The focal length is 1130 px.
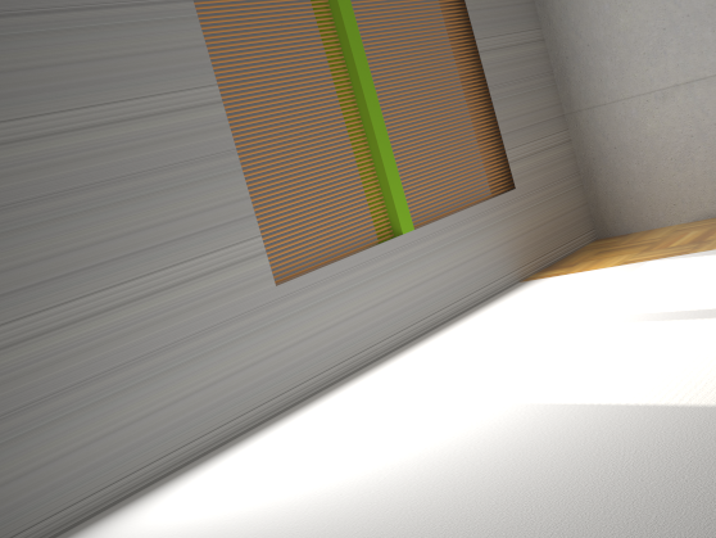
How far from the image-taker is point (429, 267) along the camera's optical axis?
7571 mm

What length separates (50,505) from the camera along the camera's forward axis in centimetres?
516

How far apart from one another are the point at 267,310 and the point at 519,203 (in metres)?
2.90

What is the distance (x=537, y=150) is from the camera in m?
8.91

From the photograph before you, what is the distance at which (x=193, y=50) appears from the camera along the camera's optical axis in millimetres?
6207

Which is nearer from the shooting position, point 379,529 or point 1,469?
point 379,529

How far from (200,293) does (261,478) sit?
1.25 m

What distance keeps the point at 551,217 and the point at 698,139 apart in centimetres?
131

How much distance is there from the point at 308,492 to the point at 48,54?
96.2 inches

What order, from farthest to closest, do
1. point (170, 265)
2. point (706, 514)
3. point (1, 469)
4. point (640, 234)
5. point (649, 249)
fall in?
point (640, 234), point (649, 249), point (170, 265), point (1, 469), point (706, 514)

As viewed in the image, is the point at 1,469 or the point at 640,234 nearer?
the point at 1,469

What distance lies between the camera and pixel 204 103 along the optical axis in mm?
6216

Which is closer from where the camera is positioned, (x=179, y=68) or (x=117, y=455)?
(x=117, y=455)

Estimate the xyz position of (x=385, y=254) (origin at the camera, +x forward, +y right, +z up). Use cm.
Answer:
(723, 18, 9)

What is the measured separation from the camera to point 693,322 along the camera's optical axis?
559 cm

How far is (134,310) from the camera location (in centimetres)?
566

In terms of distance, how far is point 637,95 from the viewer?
29.3 ft

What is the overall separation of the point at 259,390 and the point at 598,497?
2.88 meters

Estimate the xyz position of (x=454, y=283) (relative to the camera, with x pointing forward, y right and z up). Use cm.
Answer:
(777, 67, -10)

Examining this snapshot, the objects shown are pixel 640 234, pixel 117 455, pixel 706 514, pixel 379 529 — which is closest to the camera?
pixel 706 514

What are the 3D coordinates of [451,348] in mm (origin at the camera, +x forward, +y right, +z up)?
(6727, 553, -470)

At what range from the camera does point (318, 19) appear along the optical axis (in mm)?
7186

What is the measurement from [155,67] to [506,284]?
333 centimetres
